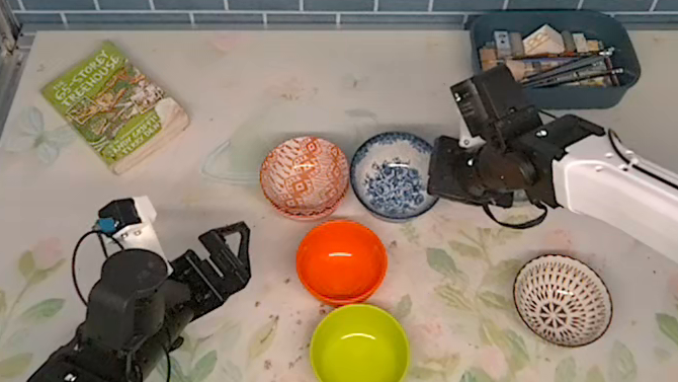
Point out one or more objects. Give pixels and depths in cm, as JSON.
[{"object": "plain orange bowl", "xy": [340, 262], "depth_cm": 93.4}]
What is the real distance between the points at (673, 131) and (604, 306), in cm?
35.3
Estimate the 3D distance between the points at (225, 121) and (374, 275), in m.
0.34
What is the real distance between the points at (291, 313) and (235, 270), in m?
0.21
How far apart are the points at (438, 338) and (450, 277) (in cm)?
8.3
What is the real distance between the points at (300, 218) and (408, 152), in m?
0.16
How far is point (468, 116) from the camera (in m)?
0.76
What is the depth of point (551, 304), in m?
0.92
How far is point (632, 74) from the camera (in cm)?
111.6
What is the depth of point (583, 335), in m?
0.88
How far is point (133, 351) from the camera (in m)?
0.65
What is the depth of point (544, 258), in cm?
91.0
